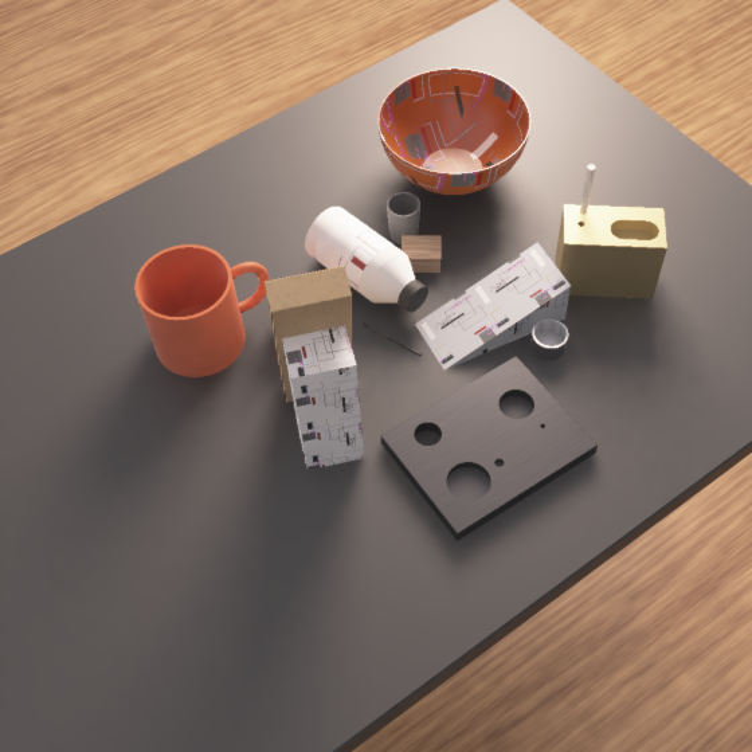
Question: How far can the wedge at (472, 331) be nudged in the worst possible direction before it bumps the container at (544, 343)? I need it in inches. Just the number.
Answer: 0.2

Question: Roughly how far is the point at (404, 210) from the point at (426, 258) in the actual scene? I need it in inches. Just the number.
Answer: 2.8

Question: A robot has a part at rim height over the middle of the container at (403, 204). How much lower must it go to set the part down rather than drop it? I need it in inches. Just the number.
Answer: 1.5

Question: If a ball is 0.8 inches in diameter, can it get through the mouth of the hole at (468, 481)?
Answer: yes

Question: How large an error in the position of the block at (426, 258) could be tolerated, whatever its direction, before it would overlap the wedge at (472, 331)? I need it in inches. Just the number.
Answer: 1.9

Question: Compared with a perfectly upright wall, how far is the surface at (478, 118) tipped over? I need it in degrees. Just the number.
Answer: 39

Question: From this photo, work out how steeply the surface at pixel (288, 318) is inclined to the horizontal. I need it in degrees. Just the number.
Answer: 76

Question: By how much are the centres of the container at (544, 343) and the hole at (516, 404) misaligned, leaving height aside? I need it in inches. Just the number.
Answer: 3.3

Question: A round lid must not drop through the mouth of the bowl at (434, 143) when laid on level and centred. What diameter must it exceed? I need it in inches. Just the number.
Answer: 6.2

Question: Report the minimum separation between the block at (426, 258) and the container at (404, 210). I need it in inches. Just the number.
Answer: 0.2

